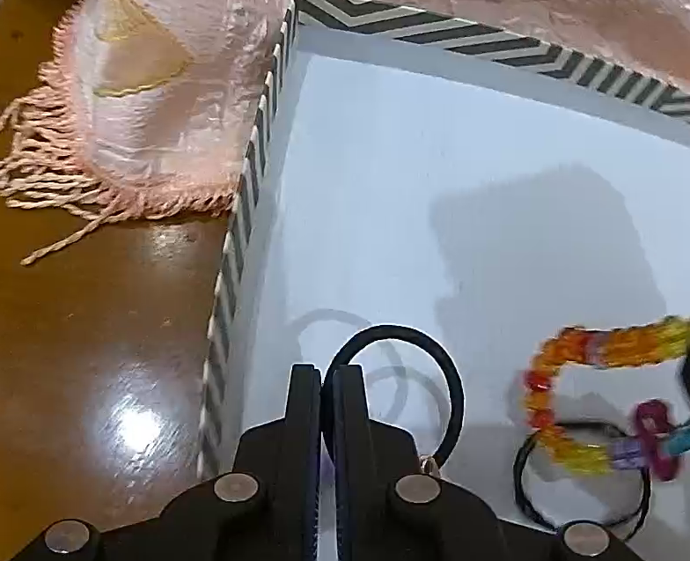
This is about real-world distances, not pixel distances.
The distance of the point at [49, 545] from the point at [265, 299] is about 128 millimetres.
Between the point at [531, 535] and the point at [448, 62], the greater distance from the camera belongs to the point at [448, 62].
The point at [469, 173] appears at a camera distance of 216 millimetres.
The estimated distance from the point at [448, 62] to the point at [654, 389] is 167 millimetres.
